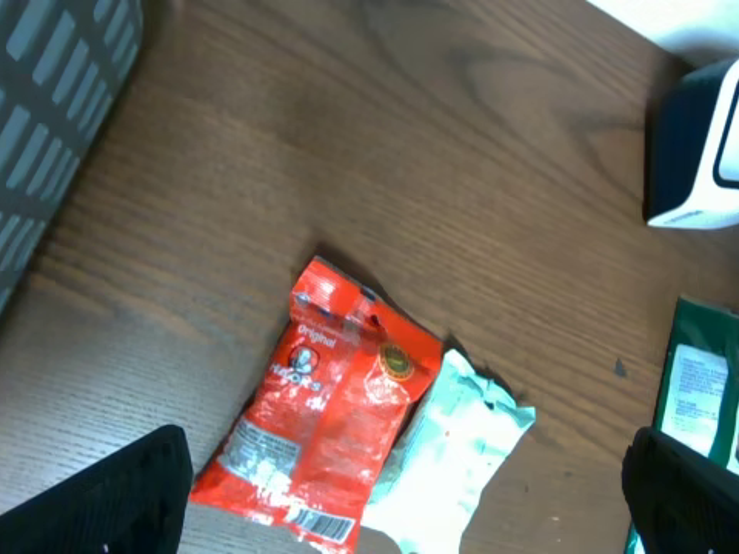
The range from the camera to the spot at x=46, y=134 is 8.0 inches.
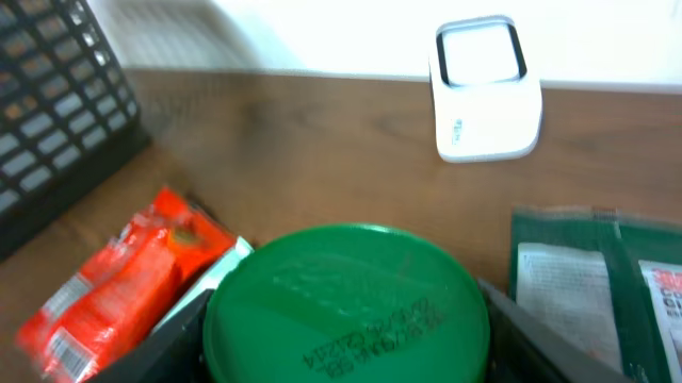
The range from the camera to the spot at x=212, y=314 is 3.0 inches.
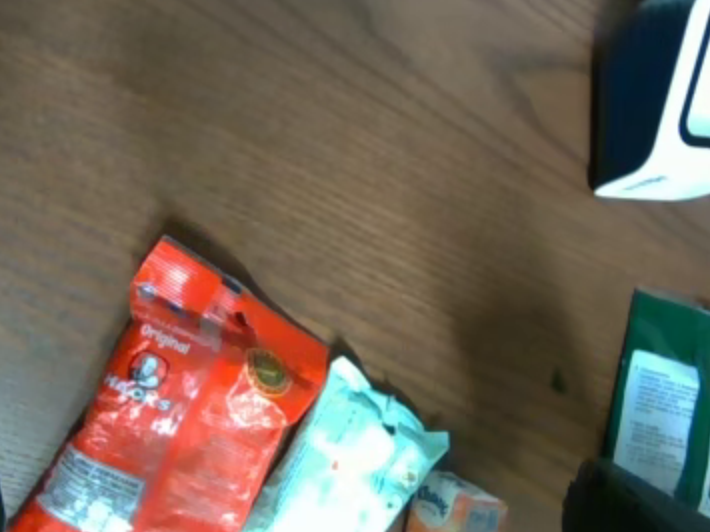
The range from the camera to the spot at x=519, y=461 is 16.5 inches.
